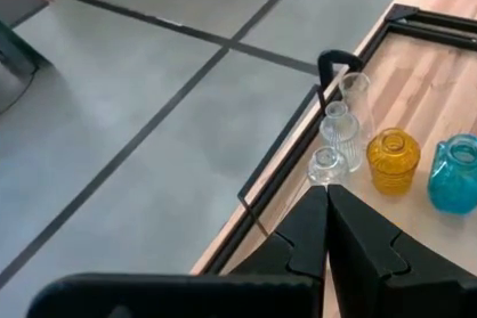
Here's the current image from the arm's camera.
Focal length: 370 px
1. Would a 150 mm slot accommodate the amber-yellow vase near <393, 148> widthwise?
Yes
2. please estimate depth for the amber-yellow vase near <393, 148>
The amber-yellow vase near <393, 148> sits about 49.1 cm away.
